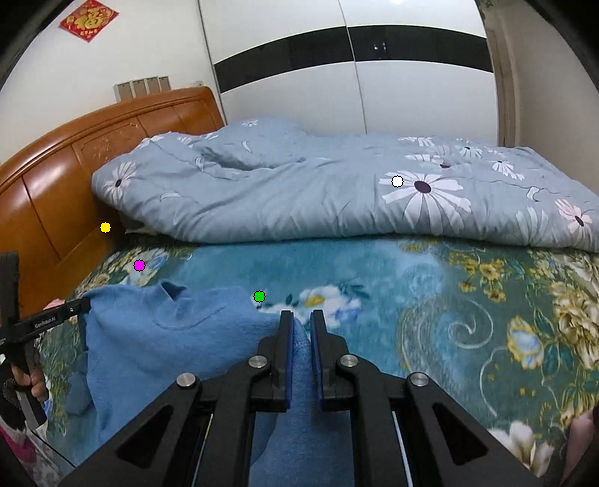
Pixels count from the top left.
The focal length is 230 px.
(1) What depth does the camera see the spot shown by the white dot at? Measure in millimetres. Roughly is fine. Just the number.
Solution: 454
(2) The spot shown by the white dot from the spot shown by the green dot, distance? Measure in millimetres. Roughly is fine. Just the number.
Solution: 376
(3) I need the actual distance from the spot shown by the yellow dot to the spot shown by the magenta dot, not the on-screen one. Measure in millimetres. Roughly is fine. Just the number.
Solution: 351
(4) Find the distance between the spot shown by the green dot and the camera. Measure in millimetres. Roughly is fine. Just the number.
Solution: 390
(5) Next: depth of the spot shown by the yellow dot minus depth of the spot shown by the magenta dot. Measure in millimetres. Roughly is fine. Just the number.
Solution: 108
